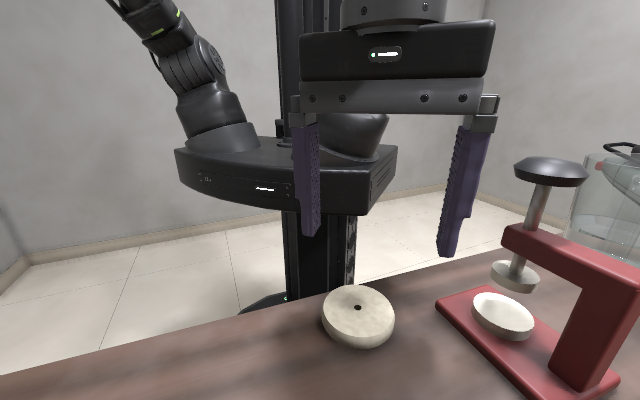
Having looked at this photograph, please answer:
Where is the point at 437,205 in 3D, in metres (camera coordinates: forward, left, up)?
(2.627, -1.203, -0.056)

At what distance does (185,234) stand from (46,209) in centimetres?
81.1

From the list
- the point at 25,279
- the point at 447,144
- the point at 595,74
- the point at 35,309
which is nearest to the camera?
the point at 35,309

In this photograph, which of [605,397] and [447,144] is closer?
[605,397]

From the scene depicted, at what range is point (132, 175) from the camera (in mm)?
1756

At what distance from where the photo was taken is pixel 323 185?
16.30 inches

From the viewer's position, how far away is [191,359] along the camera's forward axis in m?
0.23

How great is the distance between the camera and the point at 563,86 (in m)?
1.99

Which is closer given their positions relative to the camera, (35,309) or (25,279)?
(35,309)

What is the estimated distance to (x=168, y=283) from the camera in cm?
152.7

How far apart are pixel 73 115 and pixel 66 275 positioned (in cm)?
98.4

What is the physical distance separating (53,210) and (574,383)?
239.5cm

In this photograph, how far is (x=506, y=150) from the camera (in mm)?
2443

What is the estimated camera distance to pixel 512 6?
2.22 meters

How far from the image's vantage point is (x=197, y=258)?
5.795 feet

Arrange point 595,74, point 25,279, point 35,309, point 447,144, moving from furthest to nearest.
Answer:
point 447,144 > point 595,74 > point 25,279 > point 35,309

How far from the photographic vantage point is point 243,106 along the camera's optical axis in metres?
1.89

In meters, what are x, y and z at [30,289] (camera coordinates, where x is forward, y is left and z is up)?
(1.483, 1.673, -0.517)

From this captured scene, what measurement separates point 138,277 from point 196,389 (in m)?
1.74

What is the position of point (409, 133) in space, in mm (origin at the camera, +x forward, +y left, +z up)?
(2583, -901, 670)

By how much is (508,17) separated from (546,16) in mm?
315

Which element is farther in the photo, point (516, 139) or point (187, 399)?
point (516, 139)

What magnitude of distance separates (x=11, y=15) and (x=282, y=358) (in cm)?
217.5
